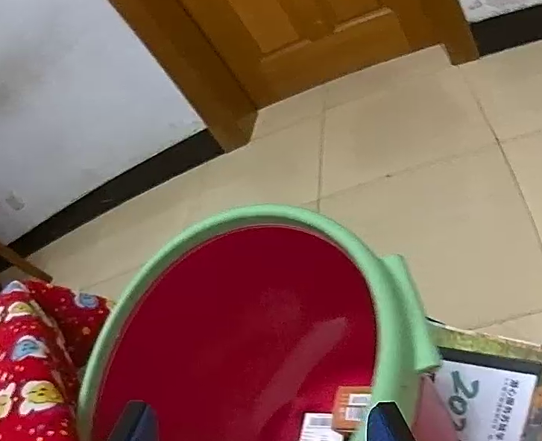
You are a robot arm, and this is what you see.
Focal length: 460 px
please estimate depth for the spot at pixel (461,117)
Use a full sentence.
Relative to the camera, the spot at pixel (461,117) sits at a depth of 116.3 centimeters.

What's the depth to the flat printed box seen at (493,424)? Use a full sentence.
The flat printed box seen at (493,424) sits 34.9 centimeters from the camera.

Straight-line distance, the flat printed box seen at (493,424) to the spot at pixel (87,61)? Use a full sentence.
distance from the flat printed box seen at (493,424) to the spot at pixel (87,61) is roughly 164.8 centimeters

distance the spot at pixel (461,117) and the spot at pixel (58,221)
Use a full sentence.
The spot at pixel (58,221) lies at a distance from the spot at pixel (461,117) of about 182.1 centimeters.

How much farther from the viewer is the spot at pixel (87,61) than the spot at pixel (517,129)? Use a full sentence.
The range offset of the spot at pixel (87,61) beyond the spot at pixel (517,129) is 50.5 centimeters.

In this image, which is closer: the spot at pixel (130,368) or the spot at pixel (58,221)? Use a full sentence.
Weighing the spot at pixel (130,368) against the spot at pixel (58,221) for camera distance, the nearer is the spot at pixel (130,368).

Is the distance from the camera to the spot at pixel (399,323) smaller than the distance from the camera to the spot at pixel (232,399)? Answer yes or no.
yes

